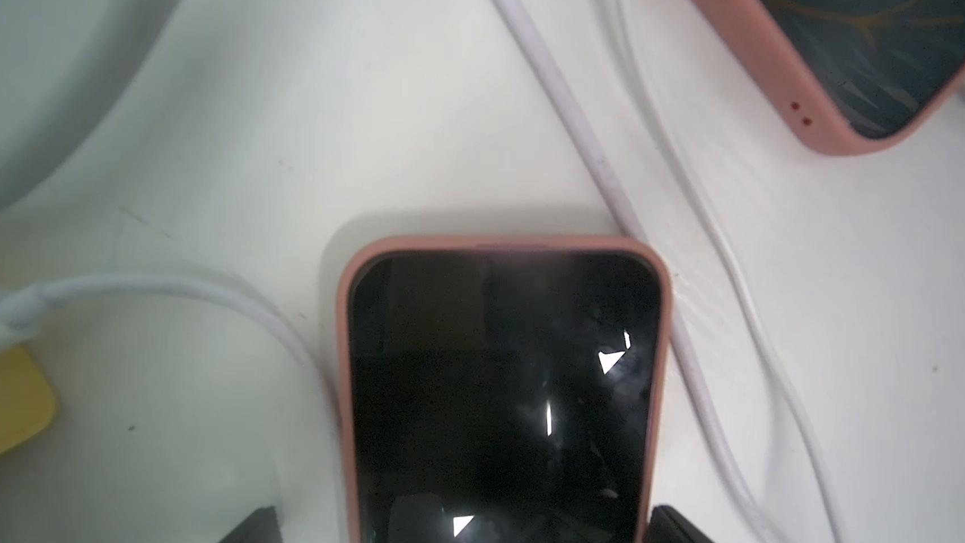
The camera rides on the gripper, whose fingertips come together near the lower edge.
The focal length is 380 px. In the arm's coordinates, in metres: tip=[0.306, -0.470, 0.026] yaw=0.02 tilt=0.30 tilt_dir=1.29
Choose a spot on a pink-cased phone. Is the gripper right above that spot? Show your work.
Pink-cased phone: at (500, 440)
Where the gripper would land: (461, 520)
Gap right in the picture ≈ 0.009 m
Gap up in the picture ≈ 0.022 m
Picture right, in the arm's axes = (cos(yaw), sin(yaw)) = (cos(0.02), sin(0.02)) = (1.000, 0.020)
Picture up, in the arm's axes = (-sin(yaw), cos(yaw)) = (-0.020, 1.000)
Move = gap right × picture right + gap up × picture up = 0.009 × (1.000, 0.020) + 0.022 × (-0.020, 1.000) = (0.009, 0.022) m
Target = tip + move = (0.306, -0.470) + (0.009, 0.022) = (0.315, -0.448) m
Distance to move = √(0.009² + 0.022²) = 0.024 m
Lined up (within 0.02 m)? 0.024 ≥ 0.02, so no
